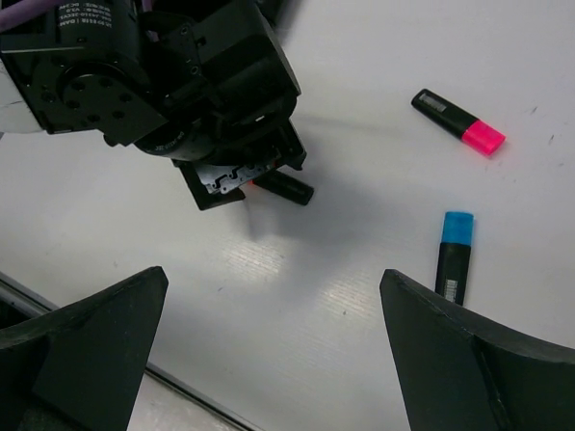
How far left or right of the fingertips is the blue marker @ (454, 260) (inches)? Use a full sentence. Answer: The sideways correction needed to align the end effector with the blue marker @ (454, 260) is 6.3 in to the right.
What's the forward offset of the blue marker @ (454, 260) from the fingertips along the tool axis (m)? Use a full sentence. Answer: In the pointing direction, the distance still to close between the jaws and the blue marker @ (454, 260) is 0.122 m.
